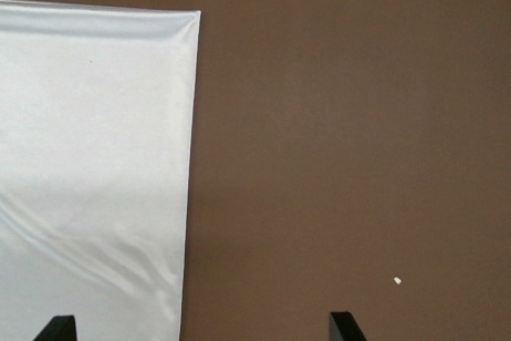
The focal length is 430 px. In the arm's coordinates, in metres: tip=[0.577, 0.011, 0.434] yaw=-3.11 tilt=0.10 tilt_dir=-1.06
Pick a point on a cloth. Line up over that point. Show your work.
Cloth: at (31, 173)
Going straight down, the gripper lands at: (235, 203)
Error right in the picture ≈ -0.251 m
Error up in the picture ≈ 0.040 m
Picture right, in the arm's axes = (cos(yaw), sin(yaw)) = (cos(-3.11), sin(-3.11)) = (-1.000, -0.032)
Picture up, in the arm's axes = (-sin(yaw), cos(yaw)) = (0.032, -1.000)
Move = error right × picture right + error up × picture up = -0.251 × (-1.000, -0.032) + 0.040 × (0.032, -1.000) = (0.252, -0.032) m
New position = tip + move = (0.577, 0.011) + (0.252, -0.032) = (0.829, -0.021) m
Length of the move = √(0.252² + (-0.032)²) = 0.254 m
Already lined up (within 0.02 m)? 0.254 ≥ 0.02, so no
